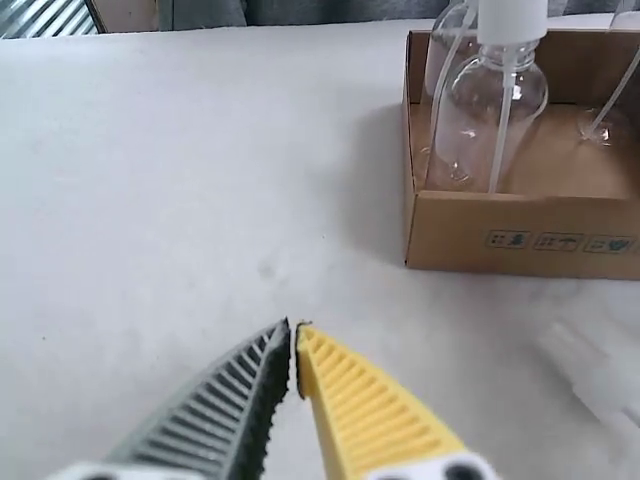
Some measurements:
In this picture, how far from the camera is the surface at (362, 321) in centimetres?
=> It's 23.0 cm away.
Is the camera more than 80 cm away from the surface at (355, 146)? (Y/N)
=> N
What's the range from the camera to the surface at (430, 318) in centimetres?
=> Maybe 22.8 cm.
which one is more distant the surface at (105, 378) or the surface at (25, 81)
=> That would be the surface at (25, 81).
